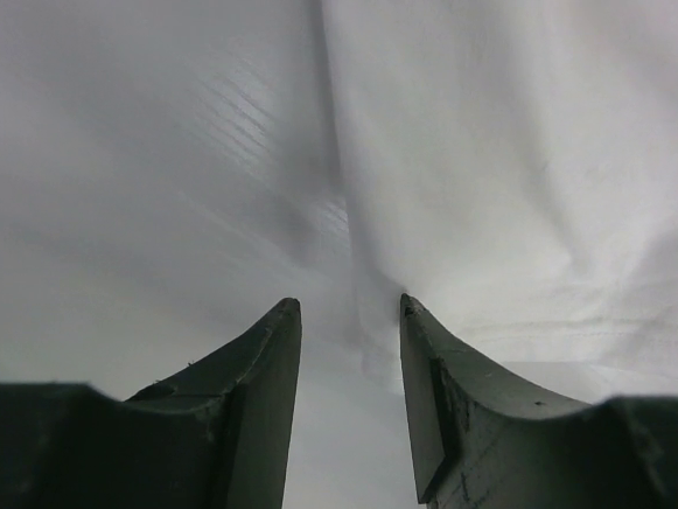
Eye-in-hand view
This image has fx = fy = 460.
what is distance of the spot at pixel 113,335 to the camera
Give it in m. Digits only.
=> 0.188
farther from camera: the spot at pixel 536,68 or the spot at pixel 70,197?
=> spot at pixel 70,197
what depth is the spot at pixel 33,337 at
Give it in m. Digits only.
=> 0.191
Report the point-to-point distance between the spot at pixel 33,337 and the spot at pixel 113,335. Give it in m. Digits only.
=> 0.035
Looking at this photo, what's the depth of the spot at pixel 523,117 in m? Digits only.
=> 0.125
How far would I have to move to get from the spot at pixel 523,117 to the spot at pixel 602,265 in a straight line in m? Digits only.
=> 0.066
